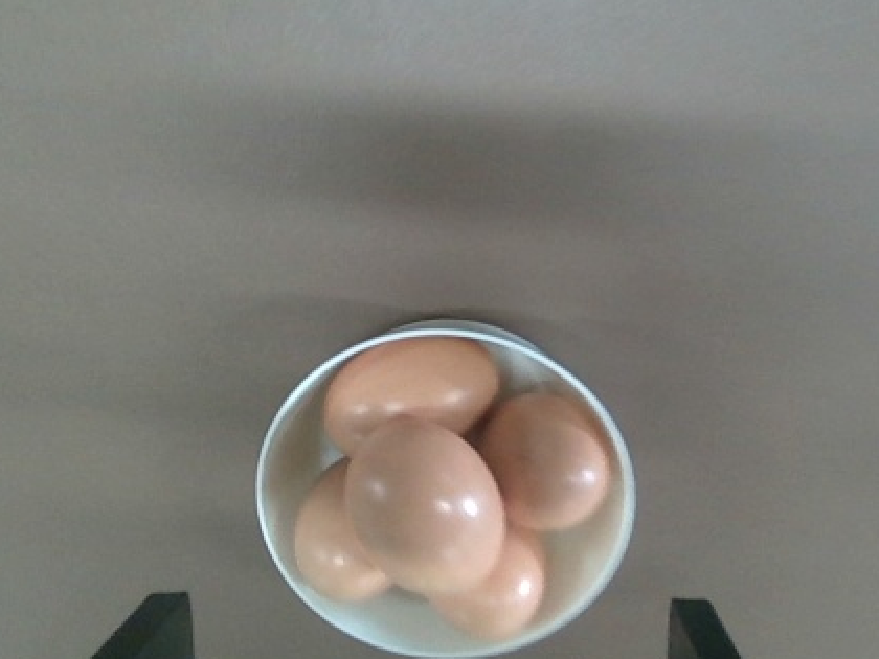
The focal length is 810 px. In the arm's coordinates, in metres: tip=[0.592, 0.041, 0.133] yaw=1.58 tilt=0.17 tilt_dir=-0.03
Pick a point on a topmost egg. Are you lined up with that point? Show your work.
Topmost egg: at (442, 381)
Spot straight below the gripper: (453, 462)
Gap right in the picture: about -0.004 m
Gap up in the picture: about 0.015 m
Picture right, in the arm's axes = (cos(yaw), sin(yaw)) = (cos(1.58), sin(1.58)) = (-0.009, 1.000)
Picture up, in the arm's axes = (-sin(yaw), cos(yaw)) = (-1.000, -0.009)
Move = gap right * picture right + gap up * picture up = -0.004 * (-0.009, 1.000) + 0.015 * (-1.000, -0.009) = (-0.015, -0.004) m
Goal = tip + move = (0.592, 0.041) + (-0.015, -0.004) = (0.577, 0.037) m
Length of the move = sqrt((-0.015)^2 + (-0.004)^2) = 0.016 m
Lined up (within 0.02 m)? 0.016 < 0.02, so yes
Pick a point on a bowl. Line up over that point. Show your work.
Bowl: at (396, 622)
Spot straight below the gripper: (453, 462)
Gap right in the picture: about -0.022 m
Gap up in the picture: about -0.073 m
Picture right, in the arm's axes = (cos(yaw), sin(yaw)) = (cos(1.58), sin(1.58)) = (-0.009, 1.000)
Picture up, in the arm's axes = (-sin(yaw), cos(yaw)) = (-1.000, -0.009)
Move = gap right * picture right + gap up * picture up = -0.022 * (-0.009, 1.000) + (-0.073) * (-1.000, -0.009) = (0.073, -0.021) m
Goal = tip + move = (0.592, 0.041) + (0.073, -0.021) = (0.665, 0.020) m
Length of the move = sqrt(0.073^2 + (-0.021)^2) = 0.076 m
Lined up before moving (within 0.02 m)? 0.076 >= 0.02, so no
